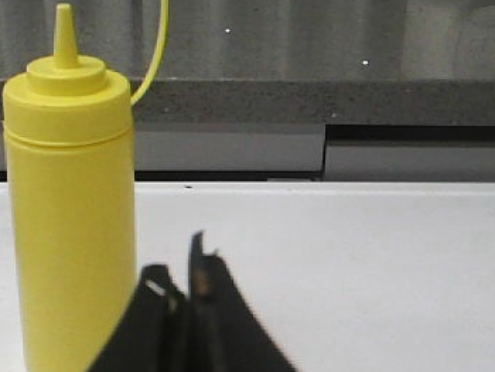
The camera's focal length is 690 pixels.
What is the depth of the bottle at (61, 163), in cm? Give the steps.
Actual size ≈ 6.2 cm
Edges: (6, 156), (134, 174)
Apparent size = √((134 − 6)² + (174 − 156)²) = 129 px
Distance = focal length × actual size / apparent size = 690 × 6.2 / 129 = 33.2 cm
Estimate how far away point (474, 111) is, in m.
0.573
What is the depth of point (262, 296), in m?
0.452
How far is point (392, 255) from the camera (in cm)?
49.6
